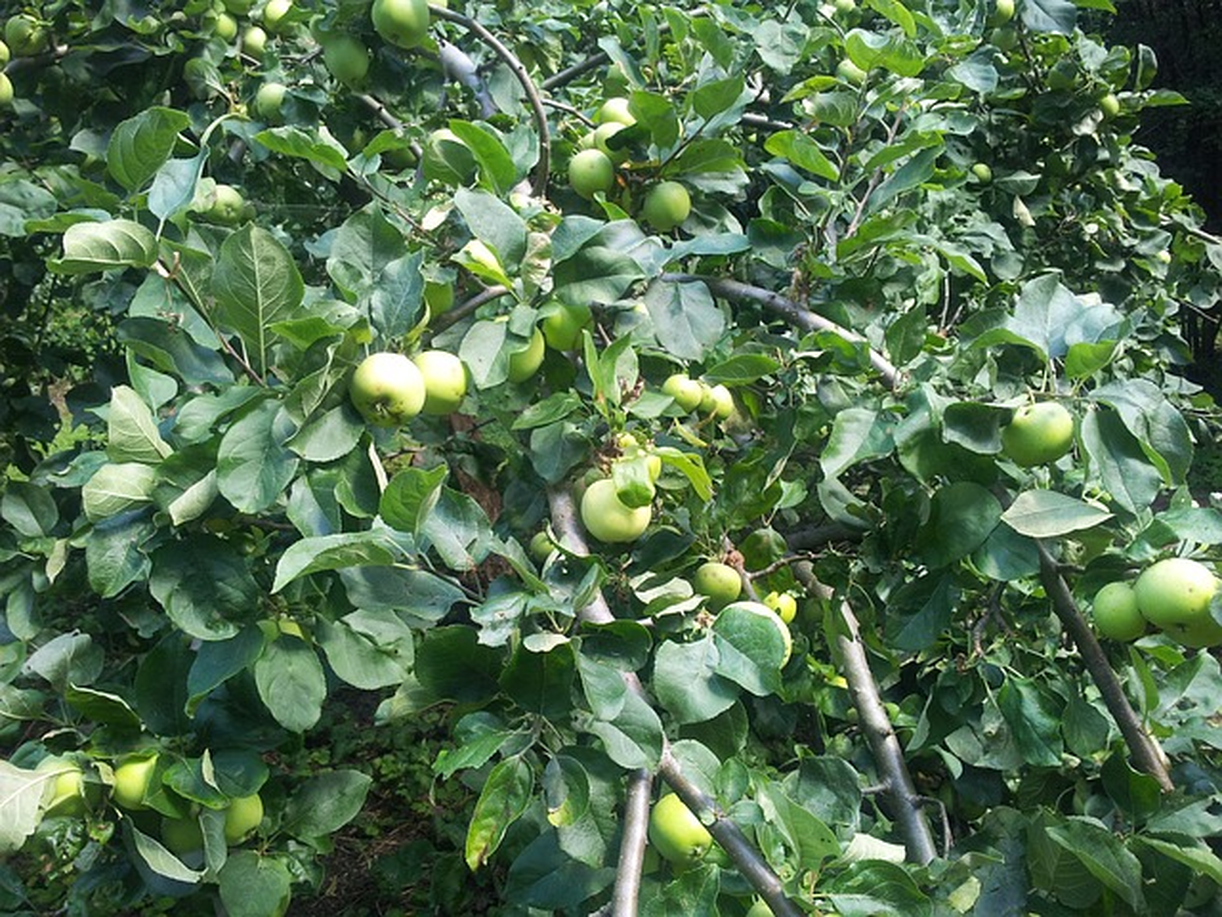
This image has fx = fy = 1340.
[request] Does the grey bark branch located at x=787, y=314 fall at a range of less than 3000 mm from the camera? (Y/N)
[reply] Y
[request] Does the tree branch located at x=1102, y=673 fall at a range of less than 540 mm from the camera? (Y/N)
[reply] N
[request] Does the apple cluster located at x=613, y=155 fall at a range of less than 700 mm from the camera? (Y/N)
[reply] N
